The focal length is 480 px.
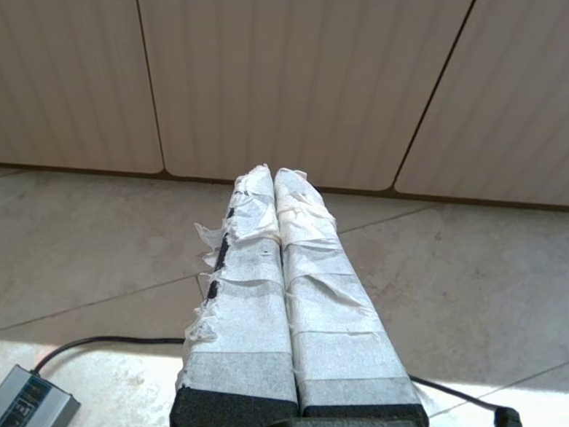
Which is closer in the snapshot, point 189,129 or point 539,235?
point 189,129

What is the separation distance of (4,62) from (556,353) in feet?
3.258

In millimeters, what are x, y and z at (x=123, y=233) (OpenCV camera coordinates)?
(-305, 39, 875)

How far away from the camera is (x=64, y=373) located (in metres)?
0.705

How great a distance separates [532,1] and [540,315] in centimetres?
51.7

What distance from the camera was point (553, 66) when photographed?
0.696m

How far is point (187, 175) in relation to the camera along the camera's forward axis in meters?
0.909

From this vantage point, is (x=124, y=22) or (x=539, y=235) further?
(x=539, y=235)

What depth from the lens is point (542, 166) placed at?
86.4 centimetres

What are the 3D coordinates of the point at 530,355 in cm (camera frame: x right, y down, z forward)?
(39.6, 23.2, 81.5)

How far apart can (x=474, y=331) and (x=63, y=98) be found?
0.785m

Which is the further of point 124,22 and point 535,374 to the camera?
point 535,374

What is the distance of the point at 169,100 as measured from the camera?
0.753m

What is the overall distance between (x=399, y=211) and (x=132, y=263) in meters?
0.527

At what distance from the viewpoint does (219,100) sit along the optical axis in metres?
0.752

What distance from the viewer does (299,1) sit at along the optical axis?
2.017 ft

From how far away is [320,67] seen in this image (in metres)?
0.700
